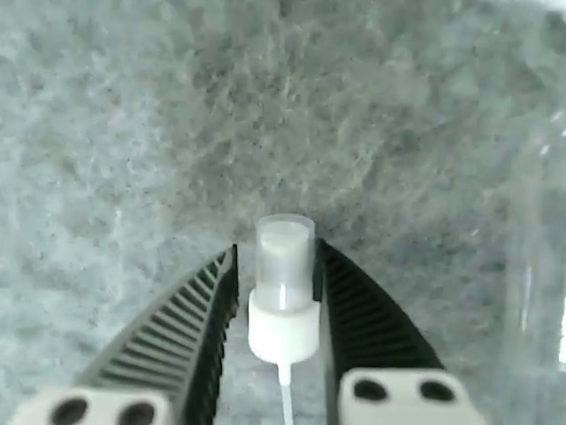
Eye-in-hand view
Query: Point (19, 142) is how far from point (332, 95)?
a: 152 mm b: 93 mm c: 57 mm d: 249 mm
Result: b
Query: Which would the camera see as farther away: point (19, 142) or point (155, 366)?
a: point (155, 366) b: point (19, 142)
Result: b
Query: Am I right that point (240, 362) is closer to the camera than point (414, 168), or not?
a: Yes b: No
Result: b
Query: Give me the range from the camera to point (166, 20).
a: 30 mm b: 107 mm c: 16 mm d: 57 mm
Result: b
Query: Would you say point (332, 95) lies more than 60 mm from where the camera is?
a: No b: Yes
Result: b
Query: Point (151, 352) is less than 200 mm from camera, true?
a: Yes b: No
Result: a
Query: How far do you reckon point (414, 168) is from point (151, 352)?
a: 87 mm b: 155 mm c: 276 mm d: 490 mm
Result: a
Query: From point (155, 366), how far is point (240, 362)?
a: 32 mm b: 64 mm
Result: b
